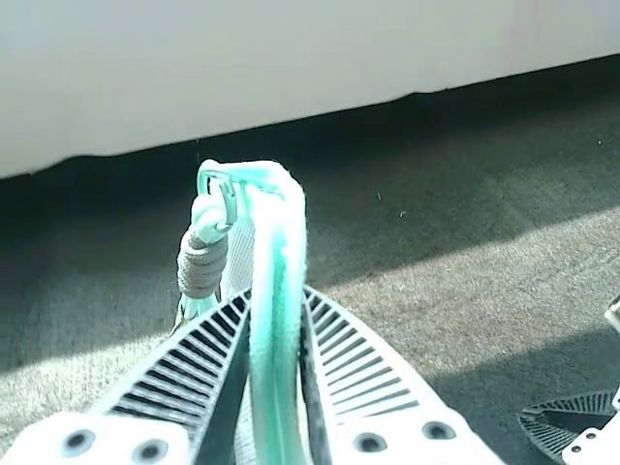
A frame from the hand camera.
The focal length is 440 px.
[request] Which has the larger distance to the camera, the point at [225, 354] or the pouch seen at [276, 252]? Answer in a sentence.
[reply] For the point at [225, 354] versus the pouch seen at [276, 252], the deeper object is the pouch seen at [276, 252].
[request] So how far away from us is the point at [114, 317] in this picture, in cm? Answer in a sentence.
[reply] The point at [114, 317] appears at a camera distance of 76.5 cm.
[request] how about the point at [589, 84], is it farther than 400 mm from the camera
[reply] yes
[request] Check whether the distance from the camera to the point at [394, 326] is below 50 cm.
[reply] no
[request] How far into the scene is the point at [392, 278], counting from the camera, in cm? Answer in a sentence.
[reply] Looking through the camera, the point at [392, 278] is about 81.0 cm away.
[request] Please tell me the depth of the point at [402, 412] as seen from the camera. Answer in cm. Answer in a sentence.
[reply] Measured from the camera, the point at [402, 412] is 8.0 cm away.
